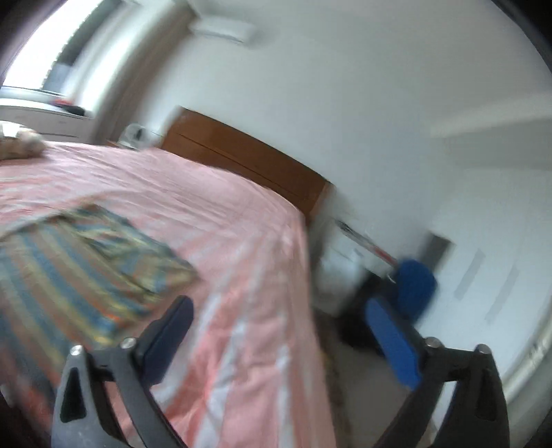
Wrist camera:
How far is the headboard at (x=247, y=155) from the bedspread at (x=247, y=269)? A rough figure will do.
About 147 cm.
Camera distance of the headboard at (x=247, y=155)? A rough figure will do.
Approximately 185 cm.
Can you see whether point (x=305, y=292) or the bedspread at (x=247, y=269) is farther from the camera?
Point (x=305, y=292) is deeper.
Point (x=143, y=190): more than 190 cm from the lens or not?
No.
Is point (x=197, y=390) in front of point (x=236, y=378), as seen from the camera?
Yes.
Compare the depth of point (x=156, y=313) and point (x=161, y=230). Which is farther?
Point (x=161, y=230).
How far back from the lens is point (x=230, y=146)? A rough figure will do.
Depth: 183 cm.
